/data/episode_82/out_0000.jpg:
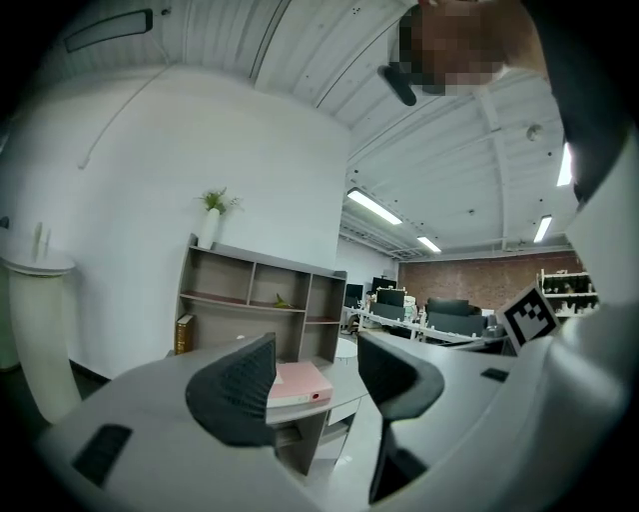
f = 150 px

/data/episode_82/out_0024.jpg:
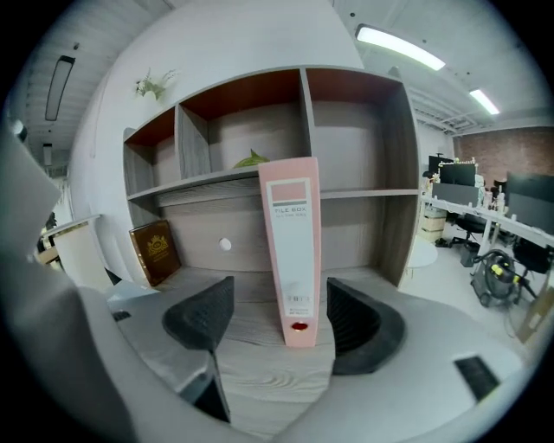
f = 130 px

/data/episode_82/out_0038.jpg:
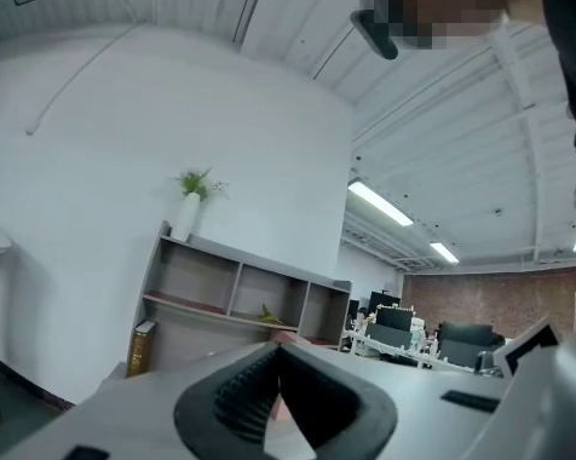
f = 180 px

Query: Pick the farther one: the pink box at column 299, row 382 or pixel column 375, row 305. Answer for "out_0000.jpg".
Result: Pixel column 375, row 305.
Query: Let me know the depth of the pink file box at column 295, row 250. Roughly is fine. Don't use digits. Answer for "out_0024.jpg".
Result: Fourteen centimetres.
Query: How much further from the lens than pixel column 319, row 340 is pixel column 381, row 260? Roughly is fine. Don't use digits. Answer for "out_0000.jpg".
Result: Four hundred fourteen centimetres.
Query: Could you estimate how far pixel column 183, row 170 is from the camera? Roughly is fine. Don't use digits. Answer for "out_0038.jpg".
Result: Seventy-five centimetres.
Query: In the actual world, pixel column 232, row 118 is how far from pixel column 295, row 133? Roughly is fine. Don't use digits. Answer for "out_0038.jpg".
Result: Thirty-nine centimetres.
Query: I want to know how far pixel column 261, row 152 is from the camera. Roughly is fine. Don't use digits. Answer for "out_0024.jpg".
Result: Thirty-five centimetres.
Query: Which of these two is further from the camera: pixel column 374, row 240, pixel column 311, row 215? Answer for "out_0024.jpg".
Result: Pixel column 374, row 240.
